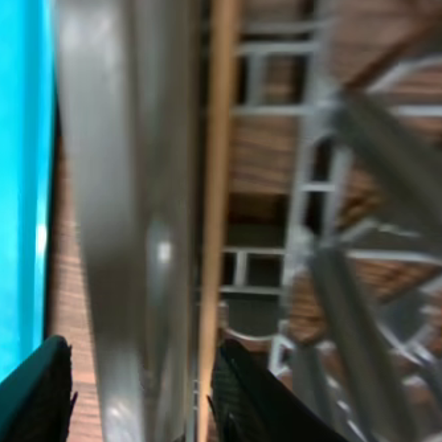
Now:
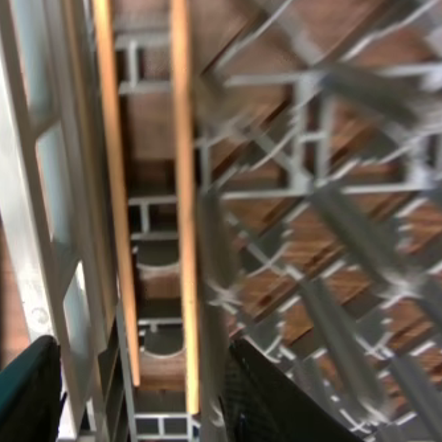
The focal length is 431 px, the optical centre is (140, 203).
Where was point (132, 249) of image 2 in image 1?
[220, 305]
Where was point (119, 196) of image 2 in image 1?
[215, 245]
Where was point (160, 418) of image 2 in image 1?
out of view
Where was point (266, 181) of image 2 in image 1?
[410, 242]
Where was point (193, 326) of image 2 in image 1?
hidden
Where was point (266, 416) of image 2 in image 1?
on the gripper
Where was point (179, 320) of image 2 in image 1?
hidden
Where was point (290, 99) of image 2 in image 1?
out of view
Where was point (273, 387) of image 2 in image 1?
on the gripper
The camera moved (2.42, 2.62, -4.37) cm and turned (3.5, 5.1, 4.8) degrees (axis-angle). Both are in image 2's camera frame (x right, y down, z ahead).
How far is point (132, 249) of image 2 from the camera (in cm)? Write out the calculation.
Match in image 1: (220, 305)
Lens distortion: small
With the camera's turn undone = (220, 305) rotated by (-3.5, -5.1, -4.8) degrees = (191, 326)
Parallax in y = 326 - 249 = 77 px
Pixels from centre = 326 - 203 = 123 px
Depth = (focal length × move down - pixels from centre × move ahead) / parallax = (431 × 2.62 - 123 × (-4.37)) / 77 = (1129.22 - (-537.51)) / 77 = 1666.73 / 77 = 21.6 cm
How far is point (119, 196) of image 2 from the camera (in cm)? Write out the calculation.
Match in image 1: (215, 245)
Lens distortion: small
With the camera's turn undone = (215, 245) rotated by (-3.5, -5.1, -4.8) degrees = (181, 266)
Parallax in y = 266 - 196 = 70 px
Pixels from centre = 266 - 203 = 63 px
Depth = (focal length × move down - pixels from centre × move ahead) / parallax = (431 × 2.62 - 63 × (-4.37)) / 70 = (1129.22 - (-275.31)) / 70 = 1404.53 / 70 = 20.1 cm
